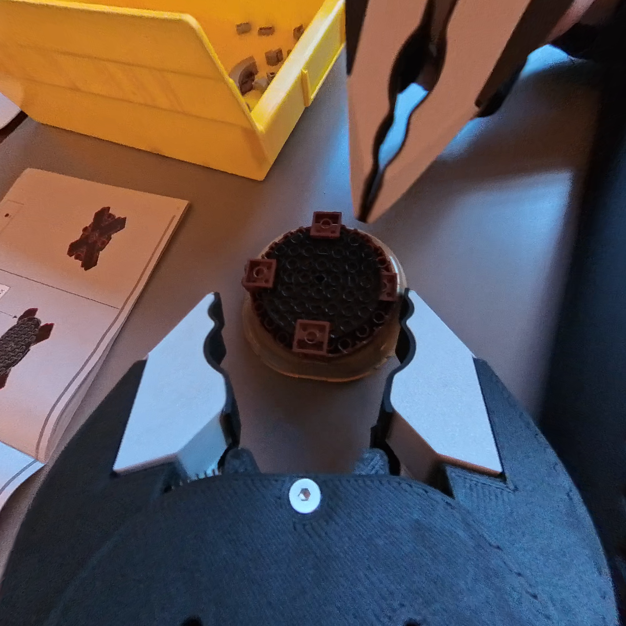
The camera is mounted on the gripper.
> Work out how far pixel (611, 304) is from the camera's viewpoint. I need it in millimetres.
135 millimetres
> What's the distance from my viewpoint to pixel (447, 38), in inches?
4.2 inches
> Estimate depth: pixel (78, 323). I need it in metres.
0.184 metres
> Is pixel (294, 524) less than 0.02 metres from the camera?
no
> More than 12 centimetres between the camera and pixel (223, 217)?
yes
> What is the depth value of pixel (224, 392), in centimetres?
7.6 centimetres
